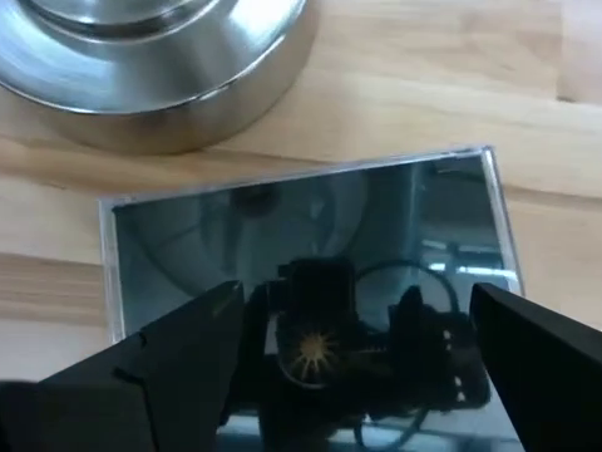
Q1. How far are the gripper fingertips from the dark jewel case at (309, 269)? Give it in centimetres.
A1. 4.5 centimeters

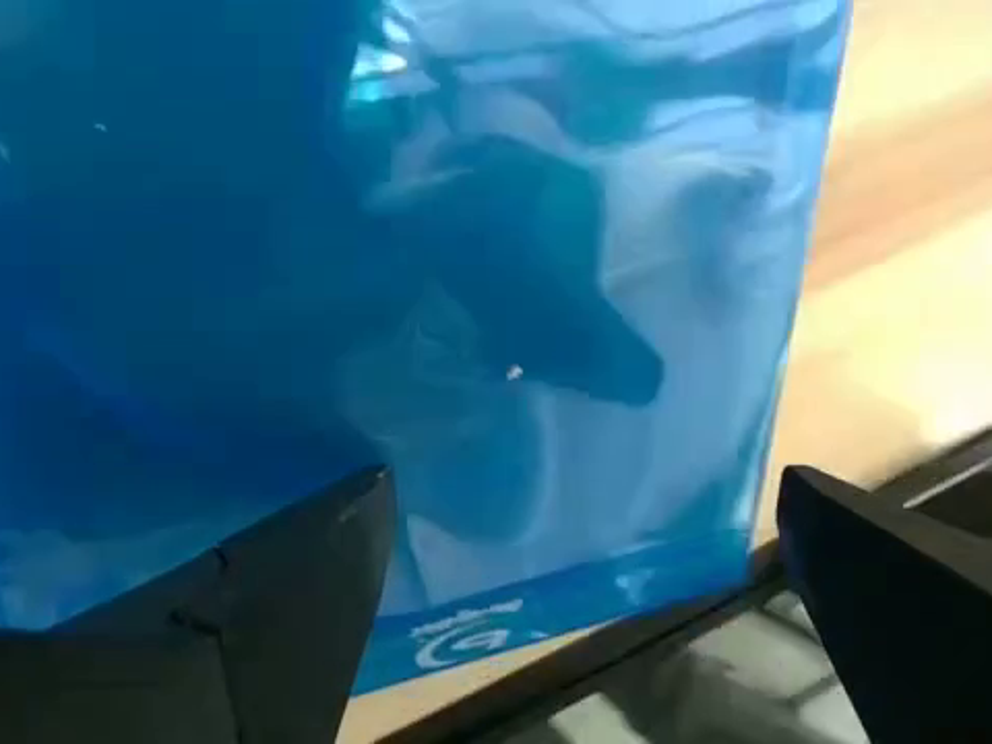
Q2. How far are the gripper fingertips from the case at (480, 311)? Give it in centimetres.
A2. 3.5 centimeters

